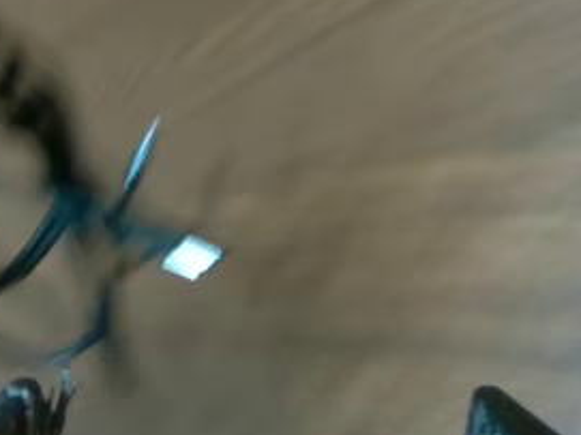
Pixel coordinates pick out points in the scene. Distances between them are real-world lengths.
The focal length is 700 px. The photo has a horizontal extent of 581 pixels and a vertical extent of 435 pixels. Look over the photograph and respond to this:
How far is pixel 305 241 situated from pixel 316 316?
0.126 feet

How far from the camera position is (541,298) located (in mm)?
253

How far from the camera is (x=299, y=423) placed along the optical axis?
1.071 ft

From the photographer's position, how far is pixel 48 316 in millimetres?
543

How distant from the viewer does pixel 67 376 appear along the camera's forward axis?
499mm

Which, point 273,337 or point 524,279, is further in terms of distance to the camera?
point 273,337

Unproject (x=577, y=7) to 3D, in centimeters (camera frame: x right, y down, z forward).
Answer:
(11.0, -8.0, 26.2)

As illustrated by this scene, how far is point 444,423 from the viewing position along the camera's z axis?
0.272m

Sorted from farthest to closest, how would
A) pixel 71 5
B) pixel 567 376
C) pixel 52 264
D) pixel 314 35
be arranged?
pixel 71 5 → pixel 52 264 → pixel 314 35 → pixel 567 376

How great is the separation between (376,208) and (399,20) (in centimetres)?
9.2

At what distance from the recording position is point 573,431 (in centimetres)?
23.6

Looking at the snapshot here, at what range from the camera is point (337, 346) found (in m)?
0.319

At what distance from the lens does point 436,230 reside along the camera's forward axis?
0.291 metres

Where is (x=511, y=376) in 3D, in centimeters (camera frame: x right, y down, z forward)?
(7.9, 5.6, 25.6)

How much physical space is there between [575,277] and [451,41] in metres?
0.118

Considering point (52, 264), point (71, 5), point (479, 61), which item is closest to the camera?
point (479, 61)

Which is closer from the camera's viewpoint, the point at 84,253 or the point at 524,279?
the point at 524,279

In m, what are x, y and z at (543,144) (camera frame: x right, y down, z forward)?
(0.095, -0.028, 0.263)

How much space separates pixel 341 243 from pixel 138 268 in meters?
0.181

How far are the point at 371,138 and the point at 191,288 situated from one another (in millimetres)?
148

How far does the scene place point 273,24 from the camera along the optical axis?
404 millimetres

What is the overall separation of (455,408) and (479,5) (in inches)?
6.55

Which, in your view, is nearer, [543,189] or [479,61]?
[543,189]
